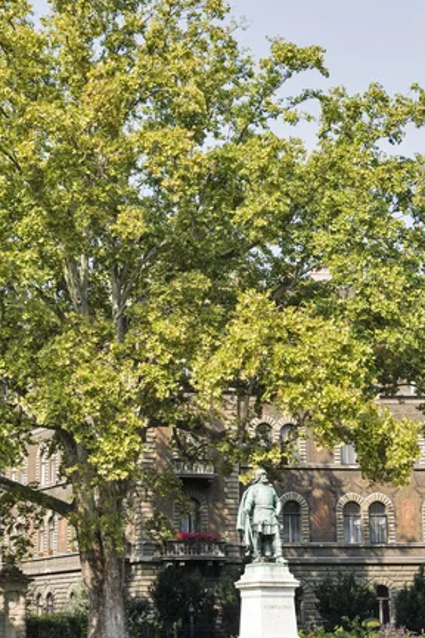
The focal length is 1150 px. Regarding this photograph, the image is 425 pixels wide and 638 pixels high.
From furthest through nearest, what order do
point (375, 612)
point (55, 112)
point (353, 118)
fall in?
point (375, 612) → point (353, 118) → point (55, 112)

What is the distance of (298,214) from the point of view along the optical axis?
31354 millimetres

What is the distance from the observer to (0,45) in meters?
29.4

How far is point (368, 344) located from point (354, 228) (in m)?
3.08

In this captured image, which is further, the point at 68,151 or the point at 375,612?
the point at 375,612

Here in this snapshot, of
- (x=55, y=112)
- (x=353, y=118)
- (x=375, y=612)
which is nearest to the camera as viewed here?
(x=55, y=112)

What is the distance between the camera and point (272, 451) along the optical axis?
1080 inches

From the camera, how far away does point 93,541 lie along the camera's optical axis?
29954mm

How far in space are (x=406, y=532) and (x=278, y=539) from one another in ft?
95.1

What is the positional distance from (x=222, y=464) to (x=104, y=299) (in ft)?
21.1

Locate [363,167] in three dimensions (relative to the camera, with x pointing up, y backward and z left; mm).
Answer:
(4035, -30912, -4034)

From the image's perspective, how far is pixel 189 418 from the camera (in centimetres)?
3009

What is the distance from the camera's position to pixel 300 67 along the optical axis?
3220 centimetres

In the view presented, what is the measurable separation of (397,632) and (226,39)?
16508 mm

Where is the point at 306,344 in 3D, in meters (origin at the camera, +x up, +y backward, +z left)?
(-0.60, -26.64, -2.16)

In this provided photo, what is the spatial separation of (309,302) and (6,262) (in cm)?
817

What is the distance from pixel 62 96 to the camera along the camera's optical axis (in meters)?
30.0

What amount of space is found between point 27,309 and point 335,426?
317 inches

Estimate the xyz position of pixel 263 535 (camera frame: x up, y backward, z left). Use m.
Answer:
(-4.82, -25.73, -1.13)

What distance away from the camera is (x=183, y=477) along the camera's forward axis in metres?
50.1

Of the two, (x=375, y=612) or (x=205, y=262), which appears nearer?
(x=205, y=262)

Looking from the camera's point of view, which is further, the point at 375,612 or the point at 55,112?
the point at 375,612

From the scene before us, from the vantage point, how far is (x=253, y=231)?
29.1 meters
